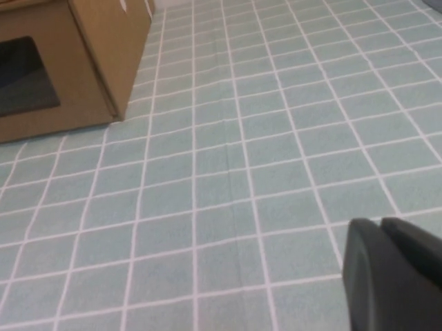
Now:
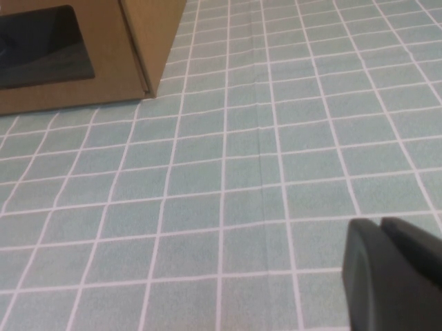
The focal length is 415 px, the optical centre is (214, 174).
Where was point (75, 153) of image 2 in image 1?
[45, 182]
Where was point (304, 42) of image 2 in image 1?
[267, 56]
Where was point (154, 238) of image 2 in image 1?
[128, 264]
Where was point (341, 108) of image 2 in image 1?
[305, 119]
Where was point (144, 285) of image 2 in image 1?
[120, 312]
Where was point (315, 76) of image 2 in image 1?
[279, 89]
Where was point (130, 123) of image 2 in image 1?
[99, 148]
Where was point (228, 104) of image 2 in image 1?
[195, 122]
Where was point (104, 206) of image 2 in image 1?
[76, 235]
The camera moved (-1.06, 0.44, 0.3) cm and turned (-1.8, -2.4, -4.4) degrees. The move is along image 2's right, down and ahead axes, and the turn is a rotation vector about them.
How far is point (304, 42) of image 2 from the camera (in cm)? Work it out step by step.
Match in image 1: (267, 56)
Lens distortion: small
With the camera's turn undone = (267, 56) rotated by (1.8, 2.4, 4.4) degrees = (295, 46)
Shift in x = 295 - 304 = -9 px, too small to triangulate
Depth by eye: about 51.0 cm
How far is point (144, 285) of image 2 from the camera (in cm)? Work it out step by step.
Match in image 1: (120, 312)
Lens distortion: small
With the camera's turn undone = (120, 312) rotated by (1.8, 2.4, 4.4) degrees = (129, 290)
Shift in x = 129 - 144 = -15 px
Pixels from centre = 129 - 214 = -85 px
Depth = (focal length * move right - pixels from centre * move ahead) / shift = (415 * (-1.06) - (-85) * 0.3) / (-15) = (-439.9 - (-25.5)) / (-15) = -414.4 / (-15) = 27.6 cm
